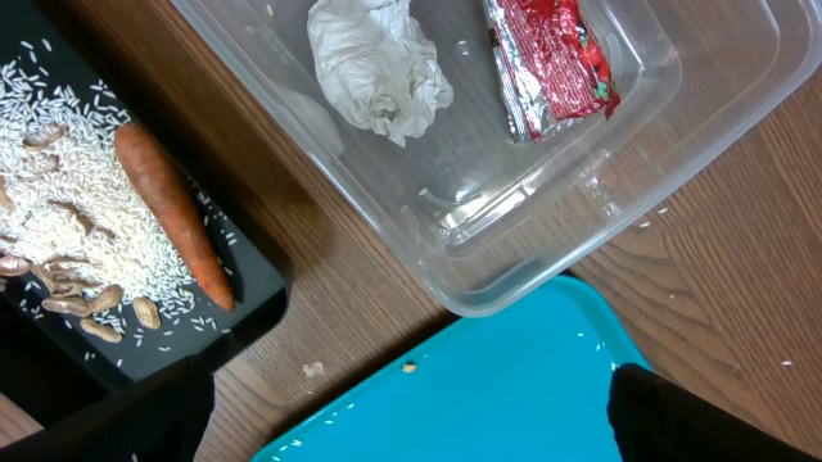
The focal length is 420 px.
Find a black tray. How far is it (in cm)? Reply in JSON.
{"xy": [64, 372], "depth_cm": 28.4}
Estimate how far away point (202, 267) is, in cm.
26.0
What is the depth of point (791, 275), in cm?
29.4
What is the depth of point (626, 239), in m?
0.284
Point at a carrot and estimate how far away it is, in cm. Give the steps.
Location: (144, 158)
Opposite edges: (123, 124), (233, 307)
Size in the image = sqrt((233 - 123)^2 + (307 - 124)^2) = 214 px
Real size: about 12.7 cm
Distance = focal length * real size / size in the image = 420 * 12.7 / 214 = 24.9 cm
